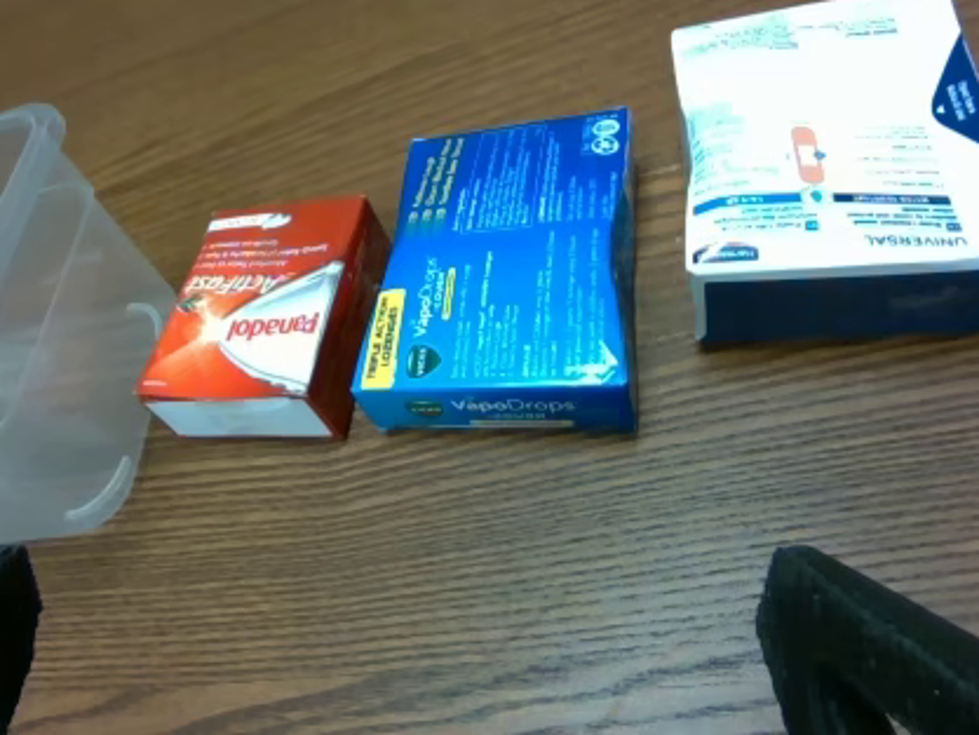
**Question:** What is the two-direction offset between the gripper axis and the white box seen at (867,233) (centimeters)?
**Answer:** right 11.9 cm and up 1.0 cm

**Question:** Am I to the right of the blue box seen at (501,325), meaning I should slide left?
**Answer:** no

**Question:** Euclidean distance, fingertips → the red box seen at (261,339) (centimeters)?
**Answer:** 17.0 cm

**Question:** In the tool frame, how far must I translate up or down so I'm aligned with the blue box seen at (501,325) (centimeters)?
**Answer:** down 2.6 cm

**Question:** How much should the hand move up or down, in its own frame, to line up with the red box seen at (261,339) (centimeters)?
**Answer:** down 4.5 cm

